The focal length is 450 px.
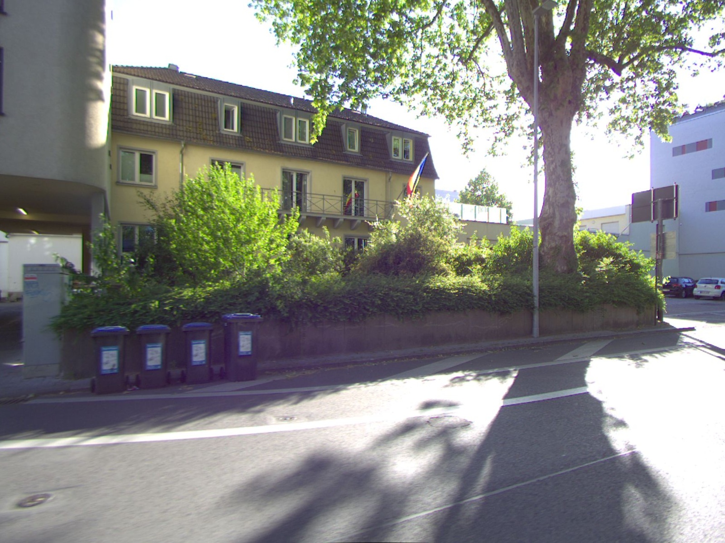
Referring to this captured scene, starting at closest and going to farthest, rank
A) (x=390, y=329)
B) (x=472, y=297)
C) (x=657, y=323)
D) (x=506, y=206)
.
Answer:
(x=390, y=329)
(x=472, y=297)
(x=657, y=323)
(x=506, y=206)

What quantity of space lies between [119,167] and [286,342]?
16065 millimetres

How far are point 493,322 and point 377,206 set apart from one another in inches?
626

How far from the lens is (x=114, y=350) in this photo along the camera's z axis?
21.9 ft

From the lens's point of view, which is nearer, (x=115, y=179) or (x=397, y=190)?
(x=115, y=179)

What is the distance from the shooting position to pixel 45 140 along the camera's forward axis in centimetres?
1040

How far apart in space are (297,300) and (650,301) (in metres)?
12.9

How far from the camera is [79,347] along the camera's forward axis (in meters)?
7.36

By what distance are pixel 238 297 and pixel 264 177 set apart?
15.5m

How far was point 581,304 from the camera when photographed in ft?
42.1

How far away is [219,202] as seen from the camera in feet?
31.6

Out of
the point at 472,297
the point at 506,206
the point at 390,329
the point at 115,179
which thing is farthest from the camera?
the point at 506,206

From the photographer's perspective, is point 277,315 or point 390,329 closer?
point 277,315

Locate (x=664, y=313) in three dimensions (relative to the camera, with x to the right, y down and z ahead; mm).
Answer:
(13153, 1771, 18851)

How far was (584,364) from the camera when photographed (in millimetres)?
8177

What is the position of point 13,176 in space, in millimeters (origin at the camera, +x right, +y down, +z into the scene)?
(-7827, -2047, 10371)

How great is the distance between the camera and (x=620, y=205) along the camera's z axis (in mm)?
39670

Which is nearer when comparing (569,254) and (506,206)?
(569,254)

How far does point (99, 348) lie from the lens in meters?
6.60

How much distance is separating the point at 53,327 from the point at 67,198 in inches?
284

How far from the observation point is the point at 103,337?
6.64 m

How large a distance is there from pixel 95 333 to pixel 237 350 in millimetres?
2001

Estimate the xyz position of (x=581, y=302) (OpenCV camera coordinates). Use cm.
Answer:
(642, 88, 1283)
